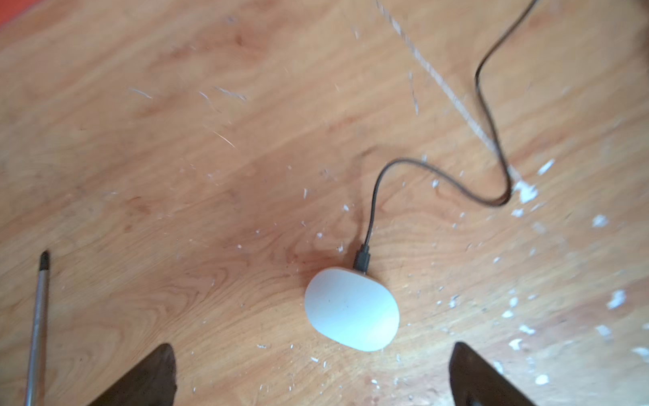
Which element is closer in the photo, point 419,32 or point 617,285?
point 617,285

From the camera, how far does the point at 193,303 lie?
207mm

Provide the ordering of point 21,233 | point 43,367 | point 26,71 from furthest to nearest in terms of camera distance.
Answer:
point 26,71
point 21,233
point 43,367

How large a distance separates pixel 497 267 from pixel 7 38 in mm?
506

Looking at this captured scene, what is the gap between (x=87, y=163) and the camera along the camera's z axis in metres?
0.24

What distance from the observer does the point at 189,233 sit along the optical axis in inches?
8.48

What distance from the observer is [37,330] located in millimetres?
214

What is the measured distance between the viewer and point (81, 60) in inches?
10.02

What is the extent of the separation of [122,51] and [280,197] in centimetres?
21.1

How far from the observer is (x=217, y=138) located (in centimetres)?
22.4

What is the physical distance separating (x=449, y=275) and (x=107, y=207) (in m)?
0.28

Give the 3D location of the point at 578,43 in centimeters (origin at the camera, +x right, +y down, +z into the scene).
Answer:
(17.7, -10.4, 20.0)

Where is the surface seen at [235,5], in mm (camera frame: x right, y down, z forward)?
(-81, -167, 240)

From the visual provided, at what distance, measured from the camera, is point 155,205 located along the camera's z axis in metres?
0.22

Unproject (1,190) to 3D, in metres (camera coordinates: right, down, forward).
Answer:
(-0.314, -0.011, 0.244)

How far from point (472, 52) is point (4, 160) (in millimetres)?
433

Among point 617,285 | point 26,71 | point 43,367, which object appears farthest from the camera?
point 26,71

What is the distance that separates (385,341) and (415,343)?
3.3 centimetres

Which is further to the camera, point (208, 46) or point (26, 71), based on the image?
point (26, 71)

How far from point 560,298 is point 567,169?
0.258 feet

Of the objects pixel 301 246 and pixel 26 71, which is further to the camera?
pixel 26 71

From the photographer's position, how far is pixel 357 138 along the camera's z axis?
0.687 feet

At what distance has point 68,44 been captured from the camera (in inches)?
10.21
